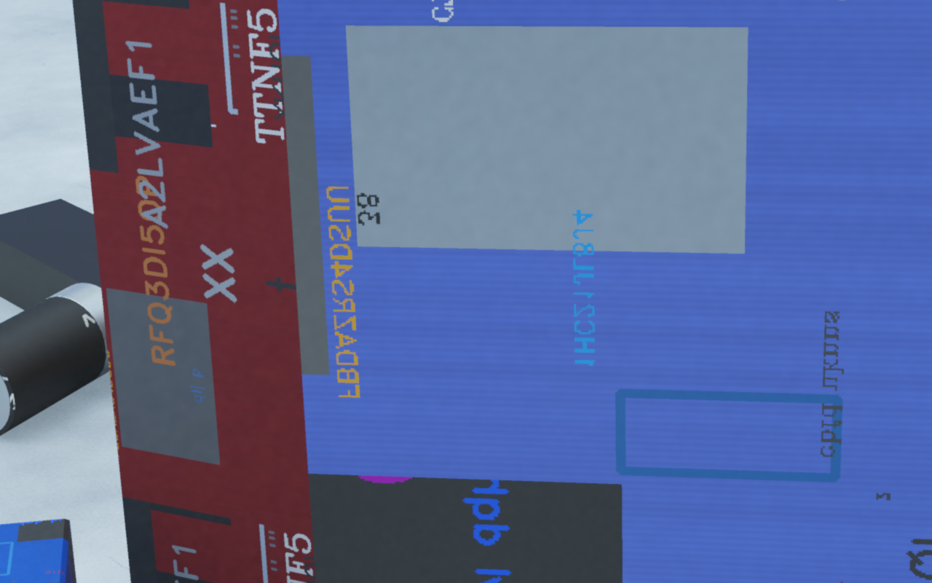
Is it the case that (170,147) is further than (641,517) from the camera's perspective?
Yes

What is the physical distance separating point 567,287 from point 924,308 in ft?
0.10

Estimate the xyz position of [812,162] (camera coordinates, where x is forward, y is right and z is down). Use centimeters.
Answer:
(17.6, 2.8, -1.0)

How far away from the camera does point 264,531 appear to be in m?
0.39

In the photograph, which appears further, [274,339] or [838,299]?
[274,339]

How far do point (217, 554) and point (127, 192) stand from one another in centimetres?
6.9

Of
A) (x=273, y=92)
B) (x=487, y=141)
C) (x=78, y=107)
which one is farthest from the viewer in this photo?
(x=78, y=107)

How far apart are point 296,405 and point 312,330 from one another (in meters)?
0.19

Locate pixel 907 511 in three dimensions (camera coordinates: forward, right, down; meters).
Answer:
(0.186, 0.038, 0.019)

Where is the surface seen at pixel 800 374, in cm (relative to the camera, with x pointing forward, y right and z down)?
(18.3, 2.8, 0.7)

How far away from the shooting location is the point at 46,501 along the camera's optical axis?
0.54 meters

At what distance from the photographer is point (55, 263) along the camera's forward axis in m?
0.64

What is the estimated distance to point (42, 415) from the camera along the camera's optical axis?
590mm

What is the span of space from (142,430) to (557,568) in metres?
0.21

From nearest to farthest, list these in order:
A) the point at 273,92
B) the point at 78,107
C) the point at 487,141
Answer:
1. the point at 487,141
2. the point at 273,92
3. the point at 78,107

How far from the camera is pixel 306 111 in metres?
0.18

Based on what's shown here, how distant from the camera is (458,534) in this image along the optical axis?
0.19 m

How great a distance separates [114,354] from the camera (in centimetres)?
39.4

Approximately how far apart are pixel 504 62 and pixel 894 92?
3.1 cm

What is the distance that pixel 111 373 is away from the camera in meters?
0.40

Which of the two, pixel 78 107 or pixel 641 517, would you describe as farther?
pixel 78 107

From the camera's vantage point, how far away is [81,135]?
82.5 cm

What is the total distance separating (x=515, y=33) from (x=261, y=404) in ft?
0.71
